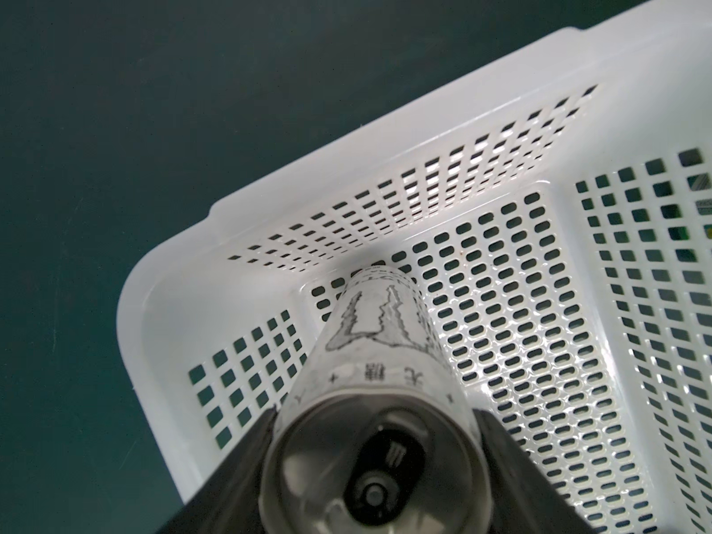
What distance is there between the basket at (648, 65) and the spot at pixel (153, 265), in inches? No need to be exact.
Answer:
The distance from the basket at (648, 65) to the spot at pixel (153, 265) is 8 in.
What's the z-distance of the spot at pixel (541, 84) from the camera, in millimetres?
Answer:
Relative to the camera, the spot at pixel (541, 84) sits at a depth of 92 mm.
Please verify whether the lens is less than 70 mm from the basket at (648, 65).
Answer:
Nope.
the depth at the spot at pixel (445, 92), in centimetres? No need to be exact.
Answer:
The camera is separated from the spot at pixel (445, 92) by 10 cm.
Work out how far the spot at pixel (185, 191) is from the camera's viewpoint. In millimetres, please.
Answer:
Along the camera's viewing axis, the spot at pixel (185, 191) is 228 mm out.
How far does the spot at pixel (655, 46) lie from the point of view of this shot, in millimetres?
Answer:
The spot at pixel (655, 46) lies at roughly 85 mm from the camera.
